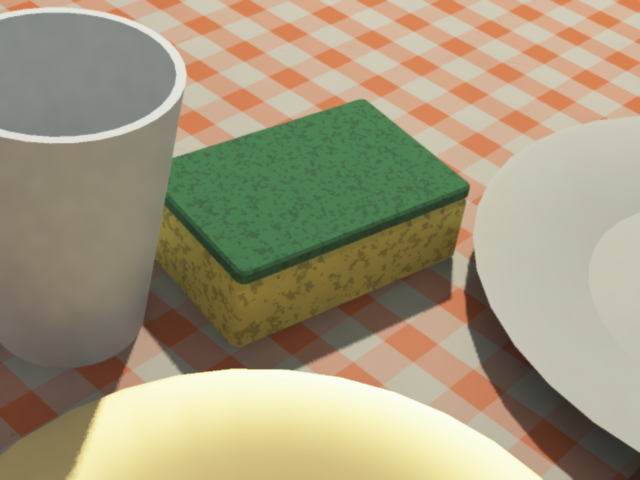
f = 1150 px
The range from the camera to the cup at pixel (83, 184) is 327 mm.
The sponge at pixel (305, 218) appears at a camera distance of 403 mm.
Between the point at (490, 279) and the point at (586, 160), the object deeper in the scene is the point at (586, 160).
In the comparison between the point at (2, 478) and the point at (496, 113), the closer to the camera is the point at (2, 478).
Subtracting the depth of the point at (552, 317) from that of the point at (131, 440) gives -66 mm.
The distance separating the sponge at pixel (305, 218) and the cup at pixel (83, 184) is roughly 99 mm.
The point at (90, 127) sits 390 mm from the camera.
